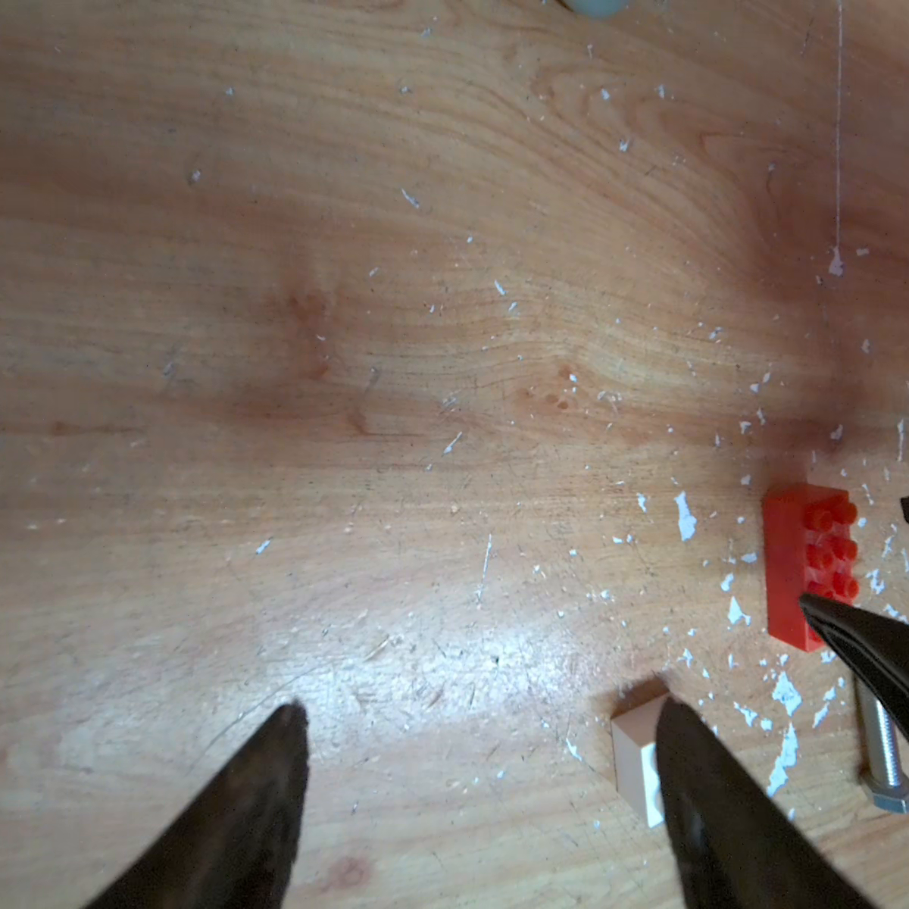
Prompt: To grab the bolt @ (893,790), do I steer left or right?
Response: Right

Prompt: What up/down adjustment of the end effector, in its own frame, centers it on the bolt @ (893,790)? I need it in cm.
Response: 18.2 centimetres down

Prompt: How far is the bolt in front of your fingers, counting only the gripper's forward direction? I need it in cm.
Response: 9.5 centimetres

